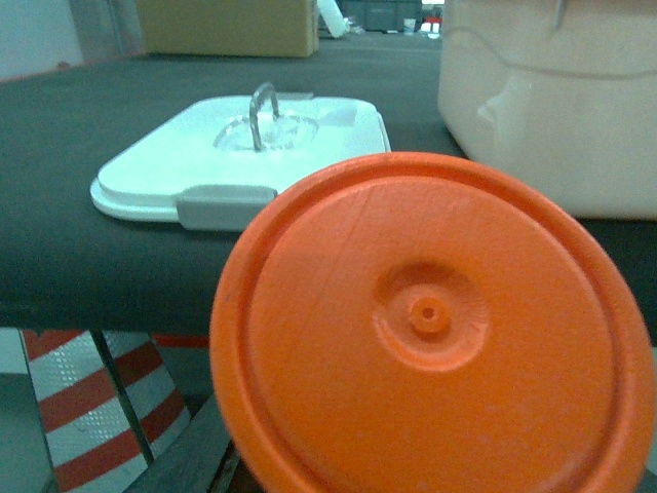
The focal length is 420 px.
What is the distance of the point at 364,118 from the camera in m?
0.49

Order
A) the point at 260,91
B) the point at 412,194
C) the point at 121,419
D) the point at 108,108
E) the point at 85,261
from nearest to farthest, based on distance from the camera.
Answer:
1. the point at 412,194
2. the point at 85,261
3. the point at 260,91
4. the point at 108,108
5. the point at 121,419

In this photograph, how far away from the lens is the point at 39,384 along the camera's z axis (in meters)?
0.67

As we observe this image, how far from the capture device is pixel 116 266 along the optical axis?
27.4 cm

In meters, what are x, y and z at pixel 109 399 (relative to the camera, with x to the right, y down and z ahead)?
(-0.381, 0.241, 0.694)

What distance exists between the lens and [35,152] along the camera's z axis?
41.5 cm

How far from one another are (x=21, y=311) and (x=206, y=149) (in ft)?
0.65

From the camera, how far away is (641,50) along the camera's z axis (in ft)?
0.68

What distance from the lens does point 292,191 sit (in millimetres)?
65

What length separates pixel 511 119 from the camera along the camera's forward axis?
0.26 m

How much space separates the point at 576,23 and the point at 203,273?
251mm

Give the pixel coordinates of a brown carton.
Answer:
[225, 26]

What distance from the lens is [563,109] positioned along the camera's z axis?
233 millimetres

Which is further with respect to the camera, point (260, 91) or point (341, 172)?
point (260, 91)

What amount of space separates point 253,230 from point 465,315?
0.121 ft

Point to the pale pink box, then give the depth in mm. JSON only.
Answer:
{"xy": [555, 112], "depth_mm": 236}

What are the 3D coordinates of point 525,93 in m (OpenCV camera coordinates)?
(0.115, -0.098, 0.248)

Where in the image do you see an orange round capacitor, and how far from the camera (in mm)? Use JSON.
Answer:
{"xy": [431, 330], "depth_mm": 66}

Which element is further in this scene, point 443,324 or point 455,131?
point 455,131

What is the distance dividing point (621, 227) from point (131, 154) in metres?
0.40
